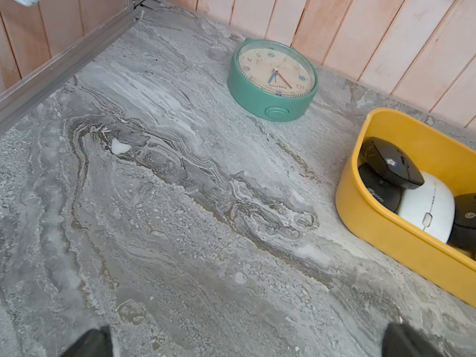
* **forward TCP travel left to the black mouse seen at <390, 163>:** 24 centimeters
* **the white mouse seen at <428, 202> approach depth from the fingertips:** 22 centimeters
* **Euclidean distance to the storage box seen at <468, 172> from fingertips:** 40 centimeters
* **TCP lateral offset to the white mouse seen at <428, 202>:** right by 20 centimeters
* **fingertip-to-black mouse seen at <390, 163> lateral offset:** right by 15 centimeters
